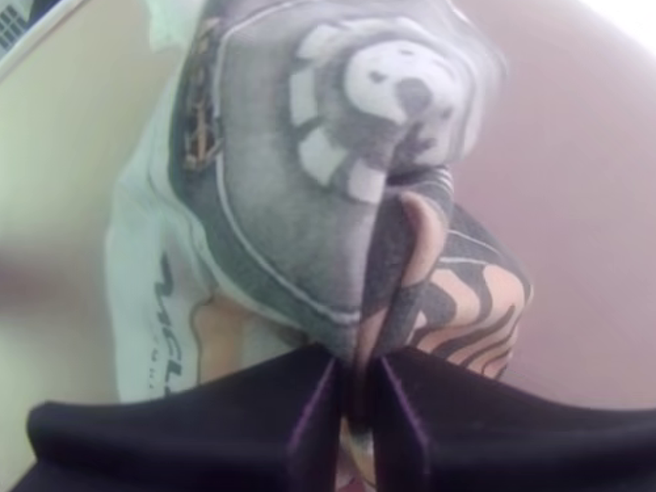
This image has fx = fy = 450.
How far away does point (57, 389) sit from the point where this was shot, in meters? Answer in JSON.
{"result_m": 0.324}

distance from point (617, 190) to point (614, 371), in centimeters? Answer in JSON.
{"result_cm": 13.1}

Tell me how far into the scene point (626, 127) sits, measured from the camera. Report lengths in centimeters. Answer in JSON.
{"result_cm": 29.0}

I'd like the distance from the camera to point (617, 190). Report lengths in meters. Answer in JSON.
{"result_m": 0.278}

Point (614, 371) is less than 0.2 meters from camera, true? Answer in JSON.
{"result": false}

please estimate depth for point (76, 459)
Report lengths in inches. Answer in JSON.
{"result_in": 1.6}

